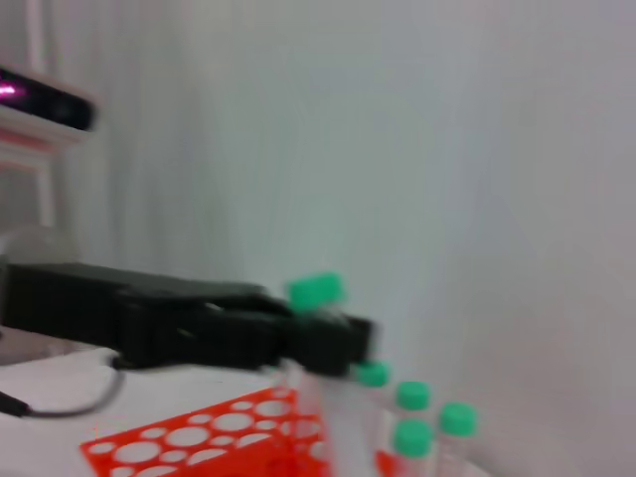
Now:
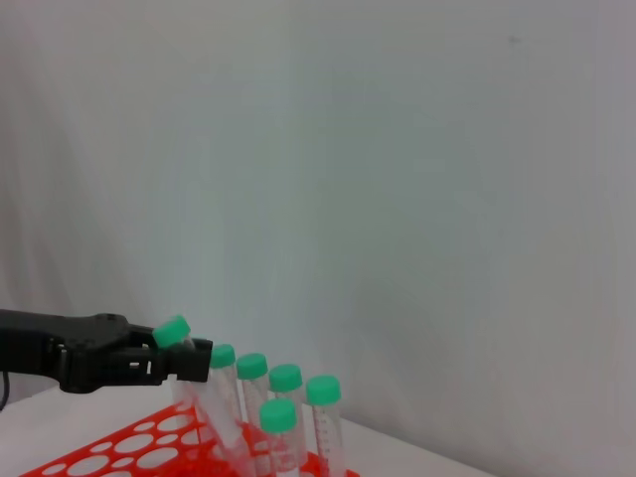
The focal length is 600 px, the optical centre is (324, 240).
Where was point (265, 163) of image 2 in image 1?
[410, 159]
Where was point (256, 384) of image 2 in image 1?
[372, 394]
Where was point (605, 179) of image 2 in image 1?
out of view
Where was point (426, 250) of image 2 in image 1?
[584, 289]
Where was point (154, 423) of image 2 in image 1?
[253, 402]
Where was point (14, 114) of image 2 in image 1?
[149, 62]
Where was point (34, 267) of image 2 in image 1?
[139, 214]
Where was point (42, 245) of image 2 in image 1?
[151, 194]
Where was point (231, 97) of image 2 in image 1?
[386, 85]
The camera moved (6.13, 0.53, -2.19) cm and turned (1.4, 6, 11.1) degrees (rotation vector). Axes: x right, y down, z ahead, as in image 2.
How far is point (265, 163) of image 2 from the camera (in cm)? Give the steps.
In image 1: (410, 159)
Lens distortion: small
With the camera's turn undone = (410, 159) rotated by (-1.4, -6, -11.1) degrees = (331, 166)
Disparity in x = 331 - 265 = 66 px
Pixels from centre = 331 - 324 = 7 px
Depth = (focal length × move right - pixels from centre × move ahead) / disparity = (600 × 6.13 - 7 × (-2.19)) / 66 = (3678 - (-15.33)) / 66 = 3693.33 / 66 = 56.0 cm
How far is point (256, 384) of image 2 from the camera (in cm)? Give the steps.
In image 1: (372, 394)
Lens distortion: small
With the camera's turn undone = (372, 394) rotated by (-1.4, -6, -11.1) degrees = (340, 403)
Disparity in x = 340 - 256 = 84 px
Pixels from centre = 340 - 324 = 16 px
Depth = (focal length × move right - pixels from centre × move ahead) / disparity = (600 × 6.13 - 16 × (-2.19)) / 84 = (3678 - (-35.04)) / 84 = 3713.04 / 84 = 44.2 cm
